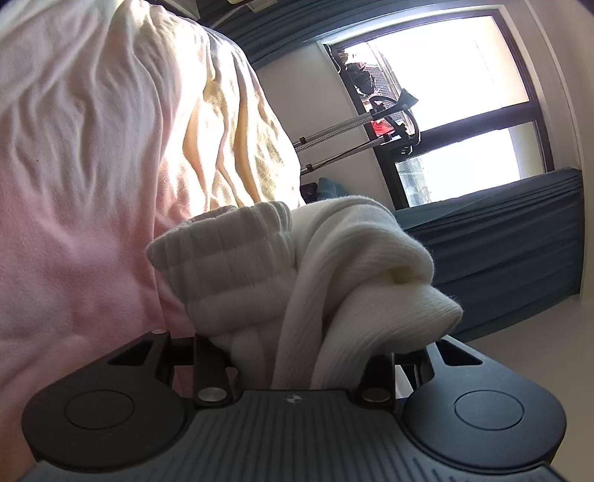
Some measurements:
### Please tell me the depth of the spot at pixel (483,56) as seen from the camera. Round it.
About 4 ft.

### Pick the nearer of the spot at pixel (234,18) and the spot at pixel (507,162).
I'd say the spot at pixel (234,18).

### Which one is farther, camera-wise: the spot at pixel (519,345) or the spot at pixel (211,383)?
The spot at pixel (519,345), it's more distant.

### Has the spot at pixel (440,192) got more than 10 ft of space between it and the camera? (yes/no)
No

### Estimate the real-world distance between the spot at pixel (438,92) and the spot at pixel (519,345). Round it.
About 6 ft apart.

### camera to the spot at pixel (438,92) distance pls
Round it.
It's about 5 ft away.

